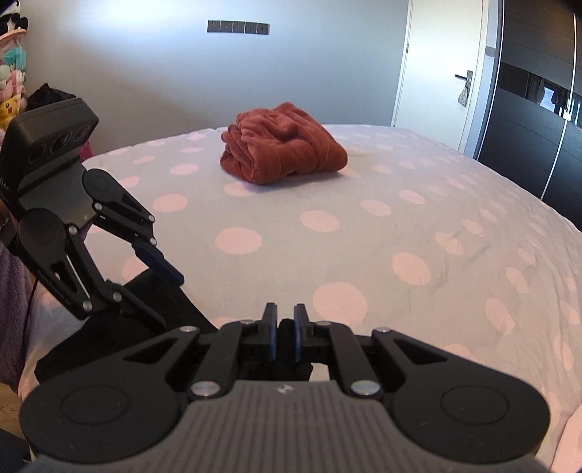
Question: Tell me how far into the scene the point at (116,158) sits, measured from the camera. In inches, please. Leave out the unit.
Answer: 28.3

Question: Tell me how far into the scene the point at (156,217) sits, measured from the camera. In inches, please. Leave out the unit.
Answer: 17.9

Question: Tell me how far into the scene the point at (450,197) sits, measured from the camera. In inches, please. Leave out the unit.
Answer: 26.0

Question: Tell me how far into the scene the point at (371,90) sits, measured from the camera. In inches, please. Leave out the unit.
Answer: 83.5

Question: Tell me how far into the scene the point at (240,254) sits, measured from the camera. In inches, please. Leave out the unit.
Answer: 15.4

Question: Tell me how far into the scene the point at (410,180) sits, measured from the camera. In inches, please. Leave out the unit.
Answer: 28.2

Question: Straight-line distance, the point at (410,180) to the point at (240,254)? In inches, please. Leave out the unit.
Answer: 22.6

